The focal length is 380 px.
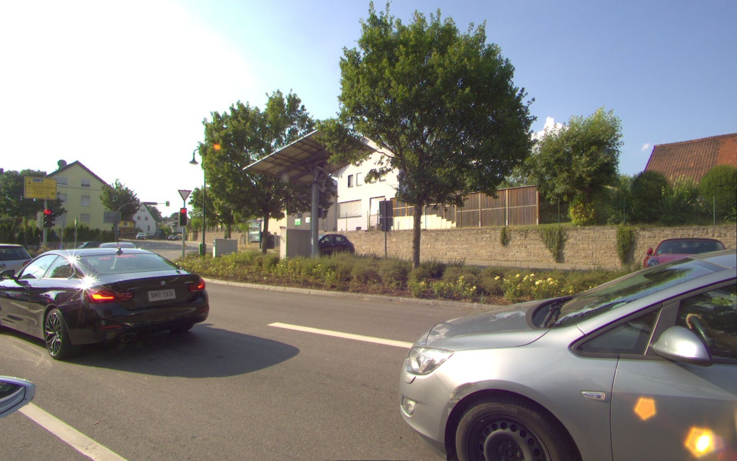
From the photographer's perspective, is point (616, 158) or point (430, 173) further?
point (616, 158)

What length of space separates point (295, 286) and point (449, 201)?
18.2 feet

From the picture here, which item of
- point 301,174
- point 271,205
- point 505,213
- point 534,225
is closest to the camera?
point 301,174

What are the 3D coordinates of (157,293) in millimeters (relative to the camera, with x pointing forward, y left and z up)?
(5140, 2876, -731)

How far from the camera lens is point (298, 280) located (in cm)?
1151

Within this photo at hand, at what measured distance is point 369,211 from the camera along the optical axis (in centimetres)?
4030

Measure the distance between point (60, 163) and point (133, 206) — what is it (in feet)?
66.9

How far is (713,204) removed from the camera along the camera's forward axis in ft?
56.5

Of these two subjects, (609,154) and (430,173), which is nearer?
(430,173)

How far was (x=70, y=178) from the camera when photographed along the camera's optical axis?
58687 millimetres

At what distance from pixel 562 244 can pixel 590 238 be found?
1.38m

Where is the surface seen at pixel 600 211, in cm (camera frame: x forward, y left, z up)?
(2122, -1302, 138)

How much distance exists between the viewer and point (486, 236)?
2438 centimetres

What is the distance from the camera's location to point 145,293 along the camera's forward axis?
16.4 ft

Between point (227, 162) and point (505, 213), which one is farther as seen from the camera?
point (505, 213)

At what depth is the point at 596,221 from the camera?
21324mm

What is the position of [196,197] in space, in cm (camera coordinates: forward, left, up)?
(2885, 1322, 293)

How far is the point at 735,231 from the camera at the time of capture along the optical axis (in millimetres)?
15704

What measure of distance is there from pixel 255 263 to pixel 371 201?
2489cm

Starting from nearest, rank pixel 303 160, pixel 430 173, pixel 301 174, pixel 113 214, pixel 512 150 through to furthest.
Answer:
pixel 512 150 → pixel 430 173 → pixel 303 160 → pixel 301 174 → pixel 113 214

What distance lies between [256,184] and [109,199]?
45737 millimetres

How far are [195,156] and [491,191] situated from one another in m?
17.8

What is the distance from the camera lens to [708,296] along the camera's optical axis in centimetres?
179
